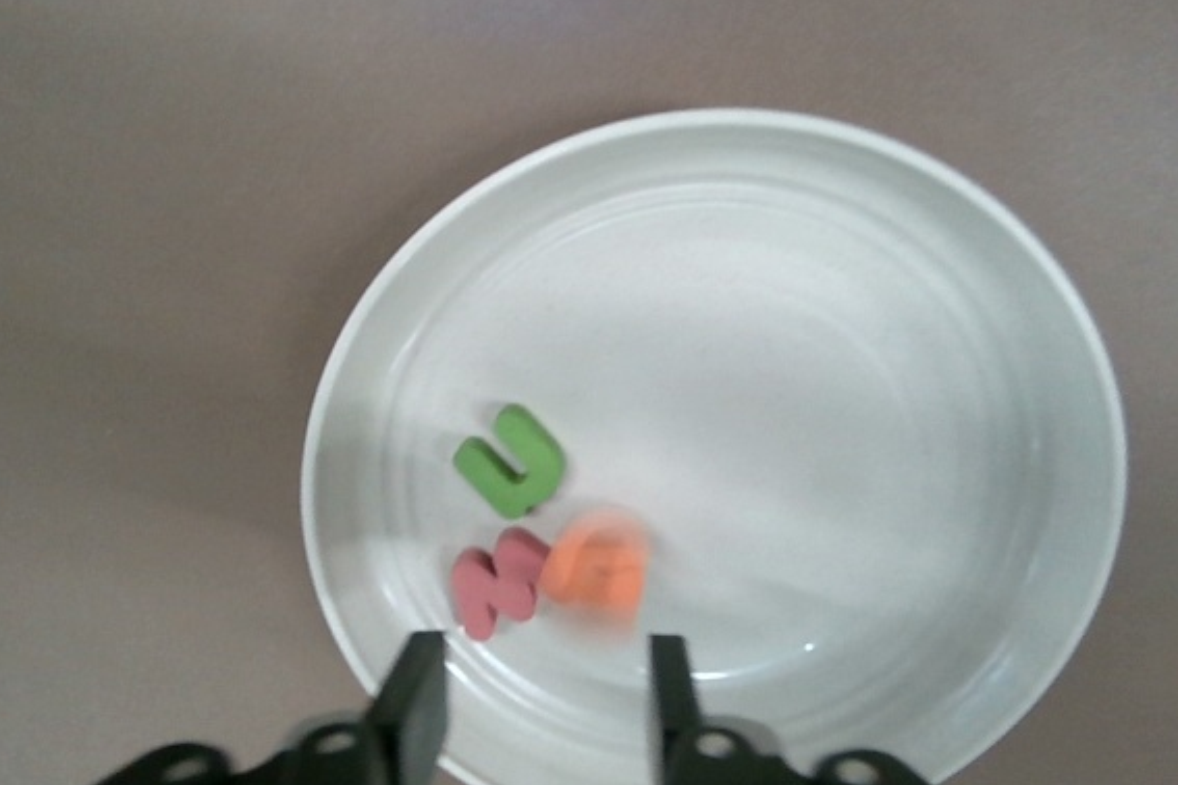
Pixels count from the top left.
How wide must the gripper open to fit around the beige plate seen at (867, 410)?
19.4 cm

